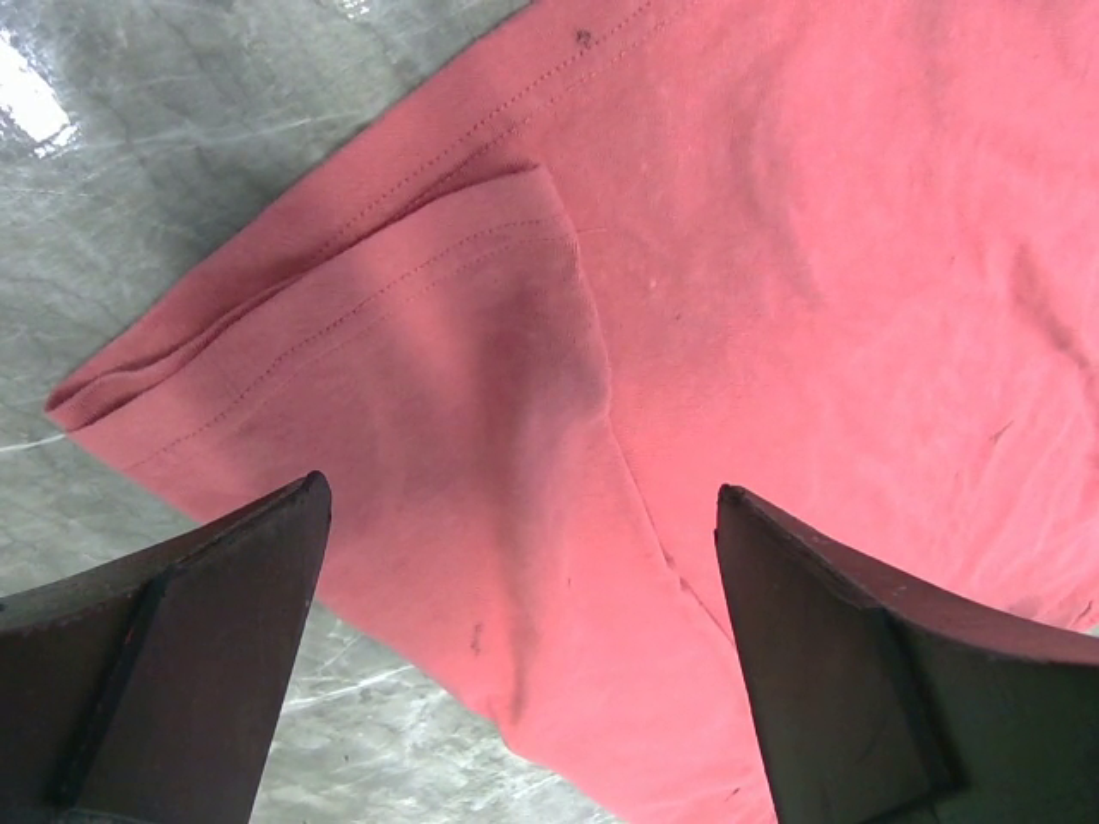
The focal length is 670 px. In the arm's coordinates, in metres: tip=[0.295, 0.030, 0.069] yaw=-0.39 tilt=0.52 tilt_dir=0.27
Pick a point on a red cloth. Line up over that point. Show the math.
Red cloth: at (670, 249)
Where the gripper would land: (444, 376)
Error right in the picture ≈ 0.071 m
Error up in the picture ≈ 0.030 m
Picture right, in the arm's axes = (cos(yaw), sin(yaw)) = (cos(-0.39), sin(-0.39)) = (0.925, -0.380)
Picture up, in the arm's axes = (-sin(yaw), cos(yaw)) = (0.380, 0.925)
Move = error right * picture right + error up * picture up = 0.071 * (0.925, -0.380) + 0.030 * (0.380, 0.925) = (0.077, 0.001) m
Goal = tip + move = (0.295, 0.030) + (0.077, 0.001) = (0.372, 0.031) m
Length of the move = sqrt(0.077^2 + 0.001^2) = 0.077 m
Lined up to begin with (within 0.02 m)? 0.077 >= 0.02, so no
